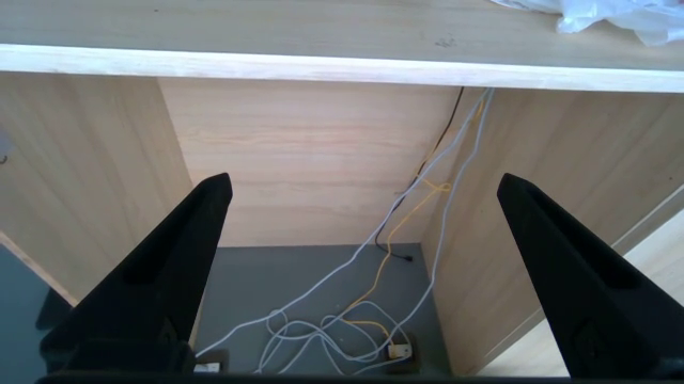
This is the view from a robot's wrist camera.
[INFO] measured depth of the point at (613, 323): 8 cm
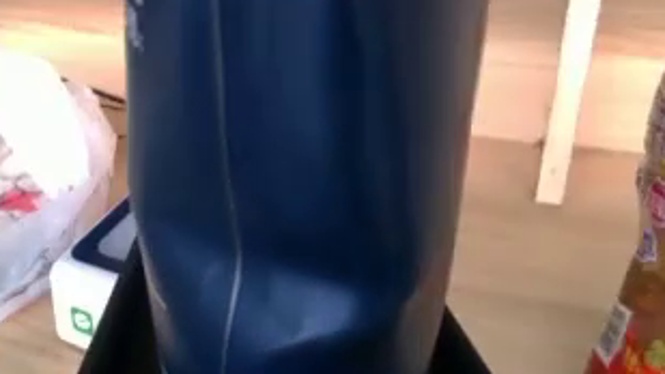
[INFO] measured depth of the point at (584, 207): 54 cm
